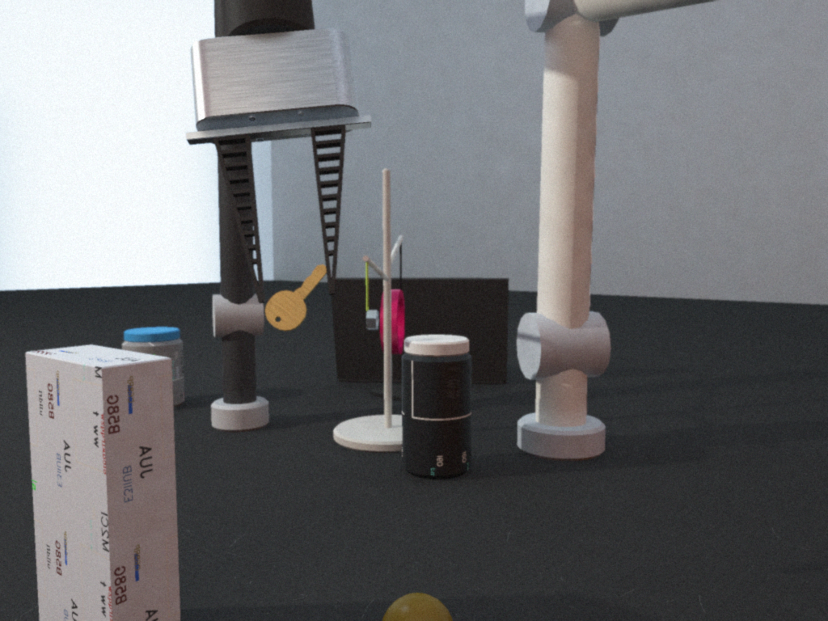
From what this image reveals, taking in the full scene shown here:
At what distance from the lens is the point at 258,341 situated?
6.060 feet

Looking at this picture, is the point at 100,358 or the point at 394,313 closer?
the point at 100,358

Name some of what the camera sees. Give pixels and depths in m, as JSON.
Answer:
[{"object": "nut", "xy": [372, 319], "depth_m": 0.710}]

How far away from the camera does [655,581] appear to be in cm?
49.8

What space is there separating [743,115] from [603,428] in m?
2.974

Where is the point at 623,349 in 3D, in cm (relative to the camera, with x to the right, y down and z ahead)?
(51.0, 9.6, 167.2)

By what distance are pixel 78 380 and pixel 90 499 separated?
0.065 metres

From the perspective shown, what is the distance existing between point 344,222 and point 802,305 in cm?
325.4

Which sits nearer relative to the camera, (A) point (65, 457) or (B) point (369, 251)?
(A) point (65, 457)

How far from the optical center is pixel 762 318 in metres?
2.444

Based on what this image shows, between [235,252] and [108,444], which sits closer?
[108,444]

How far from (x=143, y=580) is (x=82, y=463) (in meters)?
0.073

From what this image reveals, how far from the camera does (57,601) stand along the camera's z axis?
1.335 ft

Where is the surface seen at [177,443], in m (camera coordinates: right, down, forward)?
(-0.298, 0.168, 0.863)

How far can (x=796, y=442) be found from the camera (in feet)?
2.813

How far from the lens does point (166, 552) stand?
39.0 cm

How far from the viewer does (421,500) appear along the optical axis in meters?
0.663

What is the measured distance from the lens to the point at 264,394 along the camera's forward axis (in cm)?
116.2
